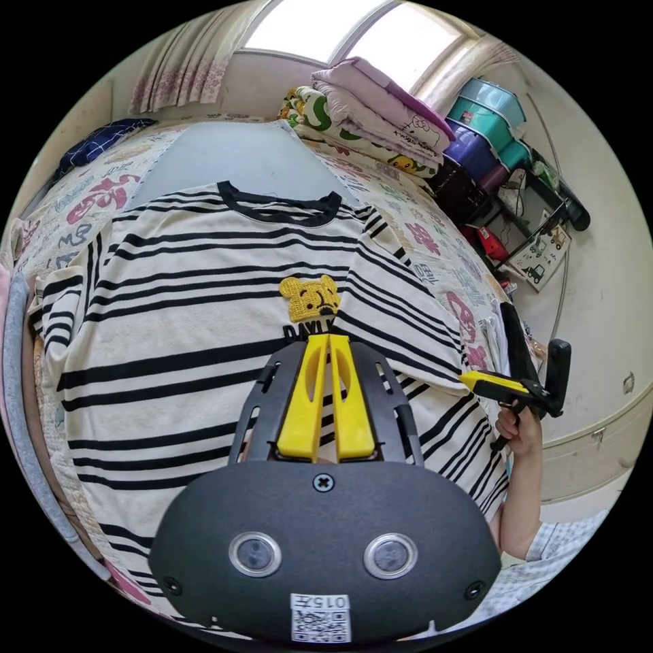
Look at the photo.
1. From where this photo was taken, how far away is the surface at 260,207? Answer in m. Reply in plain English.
The camera sees the surface at 260,207 at a depth of 0.236 m.
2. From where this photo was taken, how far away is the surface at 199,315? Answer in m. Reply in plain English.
The camera sees the surface at 199,315 at a depth of 0.149 m.
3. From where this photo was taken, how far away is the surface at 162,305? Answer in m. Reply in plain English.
The camera sees the surface at 162,305 at a depth of 0.136 m.
